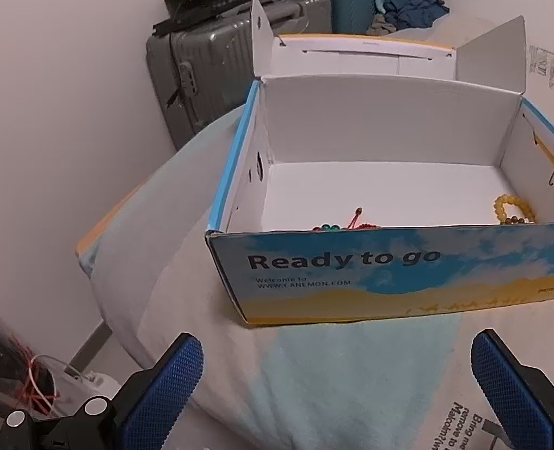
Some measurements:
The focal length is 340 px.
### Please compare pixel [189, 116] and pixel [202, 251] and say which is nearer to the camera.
Pixel [202, 251]

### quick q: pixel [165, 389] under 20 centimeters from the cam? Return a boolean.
True

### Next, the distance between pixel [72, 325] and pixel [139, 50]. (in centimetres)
Approx. 74.9 centimeters

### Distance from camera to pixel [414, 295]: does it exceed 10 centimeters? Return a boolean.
True

